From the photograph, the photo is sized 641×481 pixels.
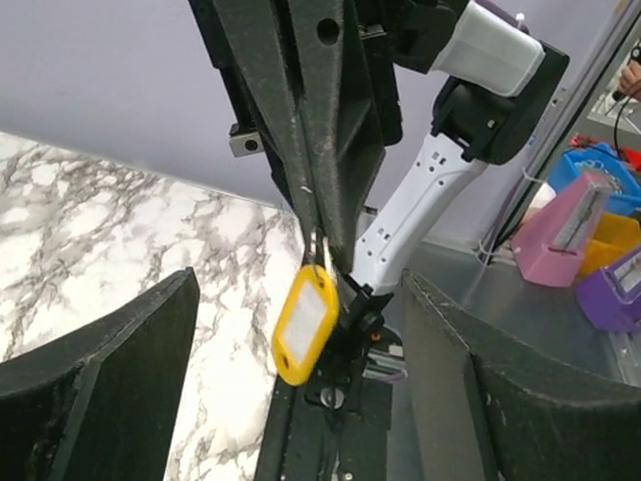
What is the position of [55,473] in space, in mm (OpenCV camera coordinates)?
(-37, 32, 73)

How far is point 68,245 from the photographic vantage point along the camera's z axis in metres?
0.739

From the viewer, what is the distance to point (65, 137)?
3.028 ft

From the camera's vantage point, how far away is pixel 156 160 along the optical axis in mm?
930

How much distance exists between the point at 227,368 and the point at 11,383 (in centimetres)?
61.5

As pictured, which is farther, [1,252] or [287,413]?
[1,252]

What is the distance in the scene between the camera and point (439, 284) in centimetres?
87.4

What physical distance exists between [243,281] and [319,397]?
20.7 centimetres

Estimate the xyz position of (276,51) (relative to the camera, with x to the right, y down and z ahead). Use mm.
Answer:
(-15, -66, 179)

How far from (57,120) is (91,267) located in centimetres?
33.5

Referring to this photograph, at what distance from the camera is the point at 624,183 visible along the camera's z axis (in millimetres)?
1077

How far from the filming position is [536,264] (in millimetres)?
912

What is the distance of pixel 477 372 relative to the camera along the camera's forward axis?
0.269ft

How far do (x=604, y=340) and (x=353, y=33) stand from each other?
2.807ft

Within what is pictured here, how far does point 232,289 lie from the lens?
2.488 ft

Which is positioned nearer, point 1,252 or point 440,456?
point 440,456

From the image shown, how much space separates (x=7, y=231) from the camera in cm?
73.1

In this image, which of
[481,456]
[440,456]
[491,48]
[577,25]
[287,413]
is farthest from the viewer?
[577,25]

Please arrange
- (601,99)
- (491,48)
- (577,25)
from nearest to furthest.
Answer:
(491,48) < (577,25) < (601,99)

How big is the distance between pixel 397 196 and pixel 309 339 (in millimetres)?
434

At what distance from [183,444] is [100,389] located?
0.555m

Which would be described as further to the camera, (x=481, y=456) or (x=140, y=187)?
(x=140, y=187)

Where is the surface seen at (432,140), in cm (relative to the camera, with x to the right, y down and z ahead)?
(12.1, -10.8, 56.0)
